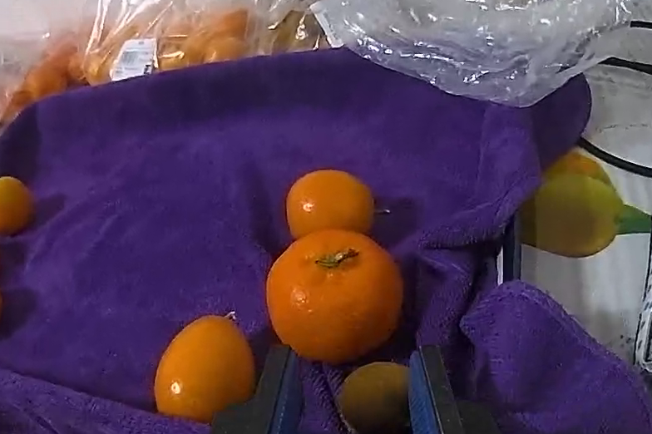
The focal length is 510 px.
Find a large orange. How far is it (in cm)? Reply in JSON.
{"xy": [332, 289], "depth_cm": 14.6}
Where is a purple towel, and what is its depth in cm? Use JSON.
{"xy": [160, 180], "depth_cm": 26.2}
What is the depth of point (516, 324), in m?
0.124
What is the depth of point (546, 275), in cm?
17.8
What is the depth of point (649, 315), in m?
0.137
